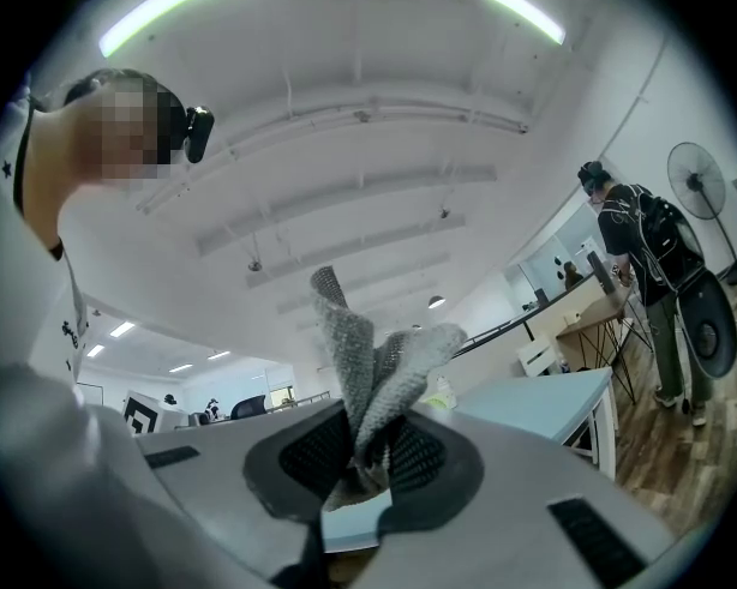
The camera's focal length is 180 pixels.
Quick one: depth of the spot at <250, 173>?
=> 1.73 m
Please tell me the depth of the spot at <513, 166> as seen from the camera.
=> 2.50 m
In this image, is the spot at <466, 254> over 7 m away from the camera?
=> no
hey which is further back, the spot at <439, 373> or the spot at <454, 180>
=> the spot at <454, 180>
